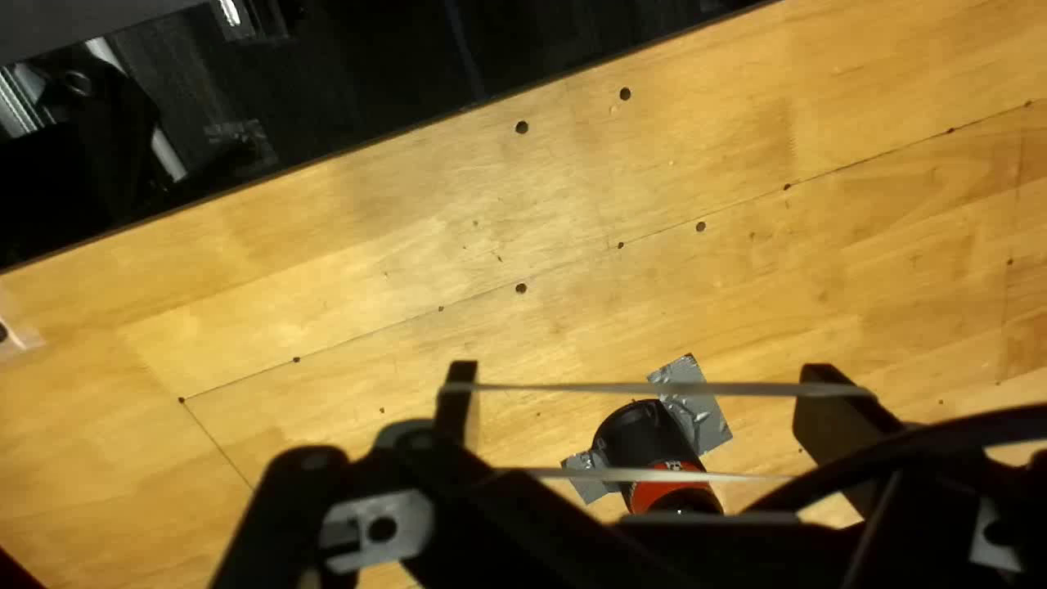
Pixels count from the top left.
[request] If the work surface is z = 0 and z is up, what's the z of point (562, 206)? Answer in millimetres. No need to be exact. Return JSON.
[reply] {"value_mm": 0}
